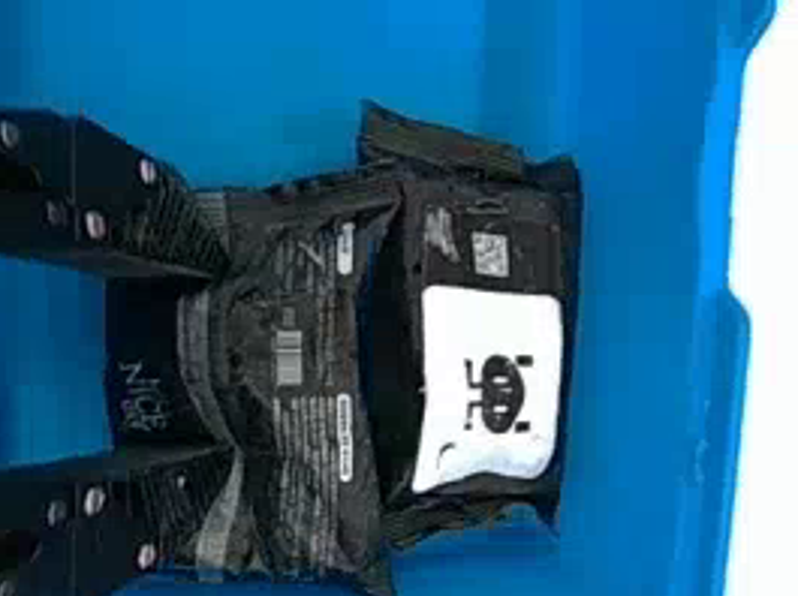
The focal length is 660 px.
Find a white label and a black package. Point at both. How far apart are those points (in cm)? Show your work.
White label: at (492, 332), depth ~ 20.4 cm
Black package: at (474, 293), depth ~ 20.1 cm
Difference across the image ~ 1.3 cm
Depth difference = 20.4 - 20.1 = 0.3 cm
Straight-line distance = sqrt(difference across the image**2 + depth difference**2) = sqrt(1.3**2 + 0.3**2) = 1.3 cm
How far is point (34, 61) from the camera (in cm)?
17.7
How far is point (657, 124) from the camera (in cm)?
21.4
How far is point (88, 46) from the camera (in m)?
0.182
